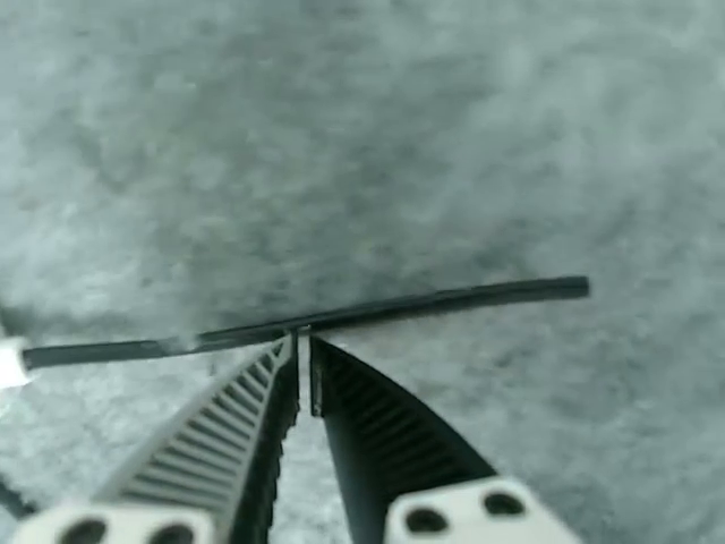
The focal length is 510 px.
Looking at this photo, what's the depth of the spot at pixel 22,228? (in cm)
~12.3 centimetres
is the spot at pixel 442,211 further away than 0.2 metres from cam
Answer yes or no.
no
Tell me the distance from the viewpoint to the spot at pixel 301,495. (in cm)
~14.4 centimetres
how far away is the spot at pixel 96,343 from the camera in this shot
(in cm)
~13.1 centimetres
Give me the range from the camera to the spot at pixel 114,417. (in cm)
~13.9 centimetres
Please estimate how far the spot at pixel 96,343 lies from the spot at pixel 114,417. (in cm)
~2.2 centimetres
